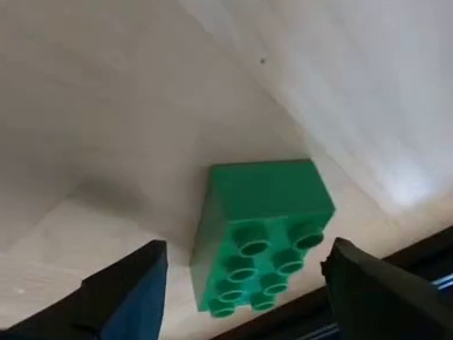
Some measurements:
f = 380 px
How big is the sideways gap from the hand to the green eight-stud block near [268, 209], and which way?

right 0.3 cm

Find the depth of the green eight-stud block near [268, 209].

9.8 cm

In the gripper's own coordinates, how far up or down is the green eight-stud block near [268, 209] from its approach axis?

up 1.6 cm

